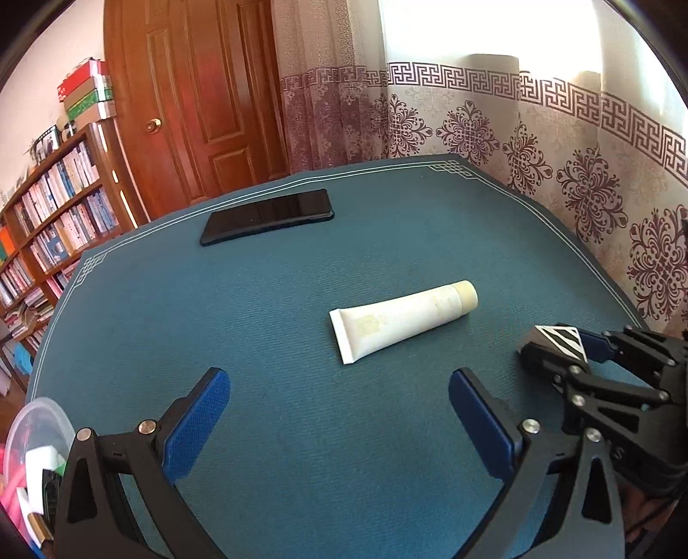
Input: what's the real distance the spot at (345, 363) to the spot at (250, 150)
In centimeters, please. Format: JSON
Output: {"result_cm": 118.3}
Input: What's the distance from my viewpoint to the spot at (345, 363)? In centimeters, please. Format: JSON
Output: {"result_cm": 16.5}
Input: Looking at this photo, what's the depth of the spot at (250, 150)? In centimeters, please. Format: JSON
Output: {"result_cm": 103.0}
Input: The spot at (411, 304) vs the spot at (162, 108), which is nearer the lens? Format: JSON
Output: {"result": "spot at (411, 304)"}
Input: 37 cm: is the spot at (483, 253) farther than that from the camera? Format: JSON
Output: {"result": false}
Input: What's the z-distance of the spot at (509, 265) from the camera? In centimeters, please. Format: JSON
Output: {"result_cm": 21.7}
